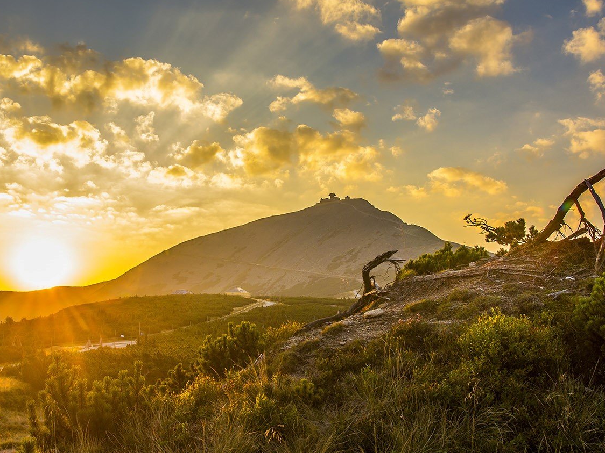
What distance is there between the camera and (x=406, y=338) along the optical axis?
7.37 metres

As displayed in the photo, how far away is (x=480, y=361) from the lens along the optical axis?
5445 millimetres

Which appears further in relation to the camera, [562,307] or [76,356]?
[76,356]

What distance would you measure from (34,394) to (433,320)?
71.7 feet

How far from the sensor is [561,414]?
456 centimetres

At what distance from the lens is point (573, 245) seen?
1053 centimetres

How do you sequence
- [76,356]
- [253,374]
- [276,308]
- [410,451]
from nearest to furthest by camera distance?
1. [410,451]
2. [253,374]
3. [76,356]
4. [276,308]

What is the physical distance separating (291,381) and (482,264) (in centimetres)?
747

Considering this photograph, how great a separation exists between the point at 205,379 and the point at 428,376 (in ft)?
13.8

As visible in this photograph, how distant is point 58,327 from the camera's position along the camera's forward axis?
45.9m

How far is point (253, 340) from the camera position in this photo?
415 inches

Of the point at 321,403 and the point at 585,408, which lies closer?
the point at 585,408

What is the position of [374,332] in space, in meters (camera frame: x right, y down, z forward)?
(1.50, 2.25, 8.52)

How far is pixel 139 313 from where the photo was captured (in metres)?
54.5

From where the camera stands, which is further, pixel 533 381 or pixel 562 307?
pixel 562 307

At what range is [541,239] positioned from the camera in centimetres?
1147

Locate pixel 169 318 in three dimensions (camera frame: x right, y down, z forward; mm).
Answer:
(-17359, 12073, 51780)

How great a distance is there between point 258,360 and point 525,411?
507cm

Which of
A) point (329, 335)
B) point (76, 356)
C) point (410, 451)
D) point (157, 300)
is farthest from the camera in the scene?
point (157, 300)

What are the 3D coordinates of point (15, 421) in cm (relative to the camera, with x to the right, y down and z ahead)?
(-1214, 829, 1645)

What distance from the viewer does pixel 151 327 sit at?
154 feet

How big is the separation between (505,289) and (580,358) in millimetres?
3238

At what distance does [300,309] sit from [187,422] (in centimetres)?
4896
